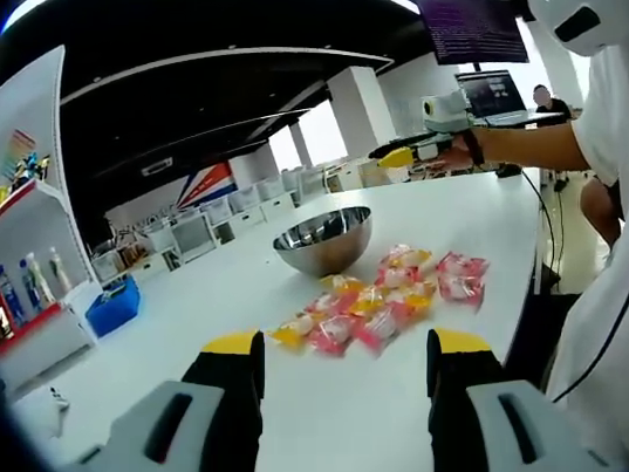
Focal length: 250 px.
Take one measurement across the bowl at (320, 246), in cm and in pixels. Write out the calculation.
Real size ≈ 15.6 cm
Edges: (285, 260), (370, 228)
Size in the image = √((370 - 285)² + (260 - 228)²) = 91 px
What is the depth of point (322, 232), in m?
0.527
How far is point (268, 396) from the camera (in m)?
0.206
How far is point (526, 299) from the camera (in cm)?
21.6
